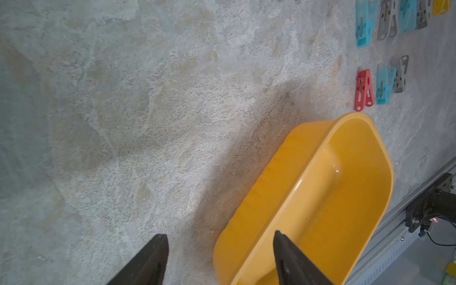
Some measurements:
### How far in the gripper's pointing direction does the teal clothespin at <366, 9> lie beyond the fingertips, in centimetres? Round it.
I'd say 22cm.

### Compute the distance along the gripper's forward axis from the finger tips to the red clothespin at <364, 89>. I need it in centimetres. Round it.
19cm forward.

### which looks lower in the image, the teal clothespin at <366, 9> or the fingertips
In the image, the fingertips appear lower than the teal clothespin at <366, 9>.

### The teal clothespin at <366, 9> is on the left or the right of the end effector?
From what I can see, right.

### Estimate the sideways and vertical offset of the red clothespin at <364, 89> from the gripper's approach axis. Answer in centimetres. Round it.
It's 22cm to the right and 5cm up.

